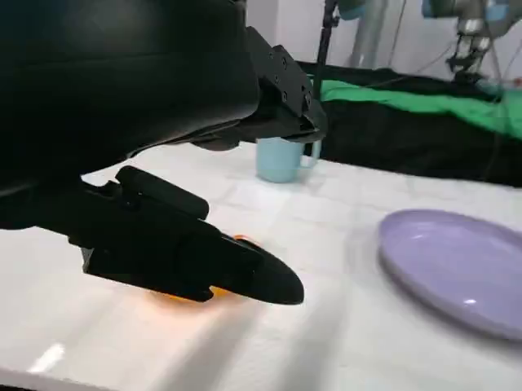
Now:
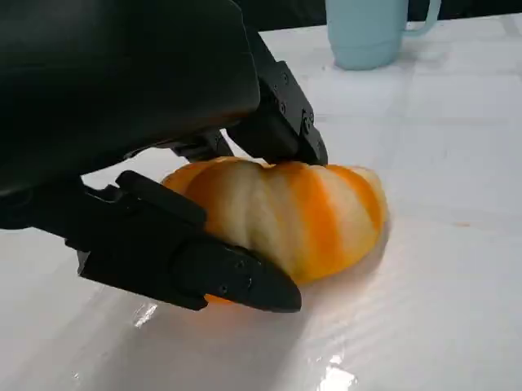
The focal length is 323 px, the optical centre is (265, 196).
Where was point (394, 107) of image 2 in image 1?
[284, 209]
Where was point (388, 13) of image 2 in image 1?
[290, 154]
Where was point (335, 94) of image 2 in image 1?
[253, 194]
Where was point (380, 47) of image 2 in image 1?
[284, 172]
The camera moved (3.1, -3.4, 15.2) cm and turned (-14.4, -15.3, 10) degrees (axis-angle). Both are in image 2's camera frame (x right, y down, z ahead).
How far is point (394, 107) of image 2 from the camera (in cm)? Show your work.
Match in image 1: (284, 209)
Lens distortion: small
Without the rotation = (284, 209) rotated by (14.4, 15.3, -10) degrees = (370, 113)
Shift in x = 370 − 394 = -24 px
Pixels from centre = 370 − 265 = 105 px
Depth = (focal length × move right − pixels from centre × move ahead) ÷ shift = (323 × 3.1 − 105 × 15.2) ÷ (-24) = (1001.3 − 1596) ÷ (-24) = -594.7 ÷ (-24) = 24.8 cm
